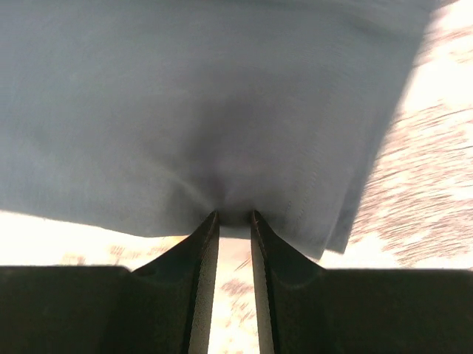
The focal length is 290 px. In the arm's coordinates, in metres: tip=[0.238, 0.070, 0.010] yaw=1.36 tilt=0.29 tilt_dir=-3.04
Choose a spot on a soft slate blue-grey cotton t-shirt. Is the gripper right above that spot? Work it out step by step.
Soft slate blue-grey cotton t-shirt: at (153, 114)
Spot straight below the gripper: (235, 209)
Offset right in the picture: about -0.037 m
Offset up in the picture: about 0.050 m
Picture right, in the arm's axes = (cos(yaw), sin(yaw)) = (cos(1.36), sin(1.36)) = (0.209, 0.978)
Picture up, in the arm's axes = (-sin(yaw), cos(yaw)) = (-0.978, 0.209)
Move = offset right * picture right + offset up * picture up = -0.037 * (0.209, 0.978) + 0.050 * (-0.978, 0.209) = (-0.057, -0.026) m
Goal = tip + move = (0.238, 0.070) + (-0.057, -0.026) = (0.181, 0.044) m
Distance to move = sqrt((-0.057)^2 + (-0.026)^2) = 0.063 m
Lined up (within 0.02 m)? 0.063 >= 0.02, so no
